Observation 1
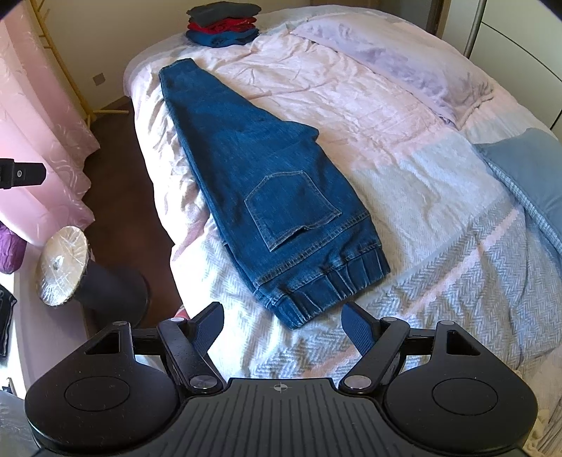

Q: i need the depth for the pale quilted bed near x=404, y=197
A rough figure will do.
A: around 433 mm
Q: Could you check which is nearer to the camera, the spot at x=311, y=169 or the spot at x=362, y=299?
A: the spot at x=362, y=299
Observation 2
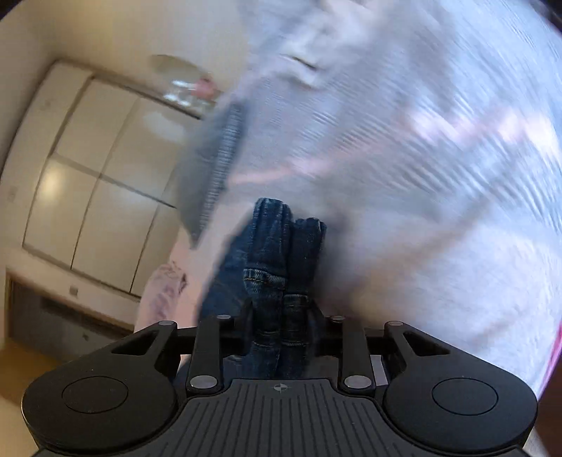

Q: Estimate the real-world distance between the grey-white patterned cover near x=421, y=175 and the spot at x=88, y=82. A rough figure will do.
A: around 2553 mm
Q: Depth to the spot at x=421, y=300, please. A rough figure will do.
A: around 105 mm
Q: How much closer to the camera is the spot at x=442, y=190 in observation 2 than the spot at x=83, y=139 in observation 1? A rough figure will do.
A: 1067 mm
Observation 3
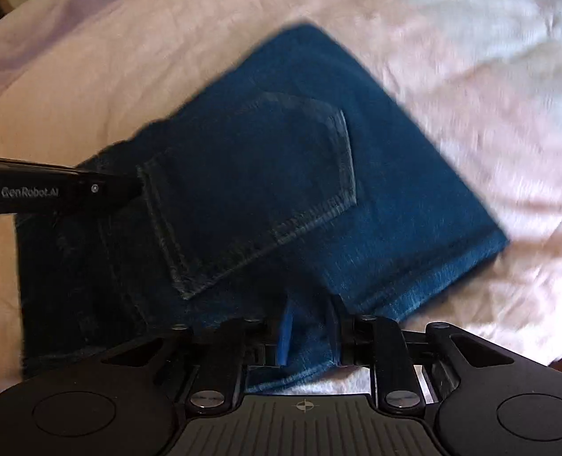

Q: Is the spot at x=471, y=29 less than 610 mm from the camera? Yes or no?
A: yes
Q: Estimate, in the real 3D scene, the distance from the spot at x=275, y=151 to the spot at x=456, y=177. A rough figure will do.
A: around 117 mm
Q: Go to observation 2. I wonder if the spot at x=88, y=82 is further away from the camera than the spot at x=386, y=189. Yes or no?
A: yes
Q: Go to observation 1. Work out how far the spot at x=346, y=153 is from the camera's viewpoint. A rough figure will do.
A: around 491 mm
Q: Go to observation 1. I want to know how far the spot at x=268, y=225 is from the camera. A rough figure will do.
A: around 376 mm
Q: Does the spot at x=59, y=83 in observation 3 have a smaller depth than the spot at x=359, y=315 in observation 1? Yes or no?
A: no
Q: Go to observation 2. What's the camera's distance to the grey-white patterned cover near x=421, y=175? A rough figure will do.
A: around 123 mm
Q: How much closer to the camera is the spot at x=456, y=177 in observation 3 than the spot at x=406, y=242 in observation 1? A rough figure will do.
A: 199 mm
